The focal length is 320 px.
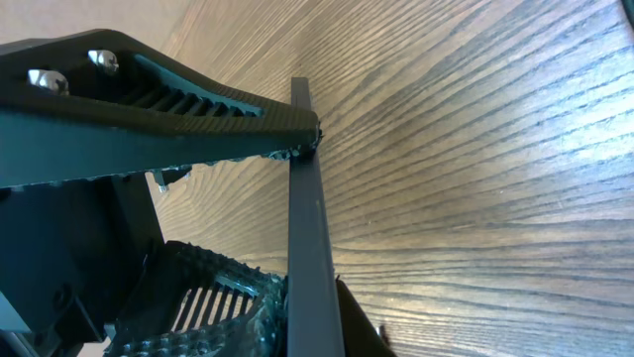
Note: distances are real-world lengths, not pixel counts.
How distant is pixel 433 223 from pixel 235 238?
0.254 metres

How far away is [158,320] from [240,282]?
3.4 centimetres

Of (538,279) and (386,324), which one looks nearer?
(538,279)

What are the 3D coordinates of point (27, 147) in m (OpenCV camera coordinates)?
(-0.057, -0.006, 0.064)

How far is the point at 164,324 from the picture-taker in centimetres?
12.7

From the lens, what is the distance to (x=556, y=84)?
0.515 feet

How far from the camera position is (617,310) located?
14.3 cm

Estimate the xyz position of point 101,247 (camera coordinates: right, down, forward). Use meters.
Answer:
(-0.079, 0.026, 0.119)

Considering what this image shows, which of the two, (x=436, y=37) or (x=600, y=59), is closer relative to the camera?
(x=600, y=59)

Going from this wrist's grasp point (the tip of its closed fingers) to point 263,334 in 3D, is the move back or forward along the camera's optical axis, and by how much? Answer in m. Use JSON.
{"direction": "back", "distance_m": 0.035}

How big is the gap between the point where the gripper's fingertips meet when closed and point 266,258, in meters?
0.255

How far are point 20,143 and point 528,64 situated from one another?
204mm

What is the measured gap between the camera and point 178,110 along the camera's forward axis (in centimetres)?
9.2

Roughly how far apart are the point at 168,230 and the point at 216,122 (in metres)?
0.537

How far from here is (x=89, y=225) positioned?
0.112m

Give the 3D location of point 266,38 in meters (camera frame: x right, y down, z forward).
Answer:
(-0.049, -0.144, 0.333)

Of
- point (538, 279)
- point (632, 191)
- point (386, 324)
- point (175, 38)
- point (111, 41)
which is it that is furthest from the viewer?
point (175, 38)

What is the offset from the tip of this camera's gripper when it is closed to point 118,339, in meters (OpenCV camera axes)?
(-0.073, 0.026, 0.025)

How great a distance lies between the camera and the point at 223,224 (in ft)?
1.338

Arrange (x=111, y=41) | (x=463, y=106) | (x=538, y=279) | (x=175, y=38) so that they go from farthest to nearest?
(x=175, y=38), (x=463, y=106), (x=538, y=279), (x=111, y=41)

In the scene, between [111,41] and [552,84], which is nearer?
[111,41]

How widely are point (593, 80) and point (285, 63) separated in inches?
9.28

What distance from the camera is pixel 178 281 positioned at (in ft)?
0.471

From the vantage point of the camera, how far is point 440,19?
0.199 m

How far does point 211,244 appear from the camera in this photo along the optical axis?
0.435 meters

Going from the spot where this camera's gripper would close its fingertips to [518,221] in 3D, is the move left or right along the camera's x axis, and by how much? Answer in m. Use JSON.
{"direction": "right", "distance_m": 0.109}
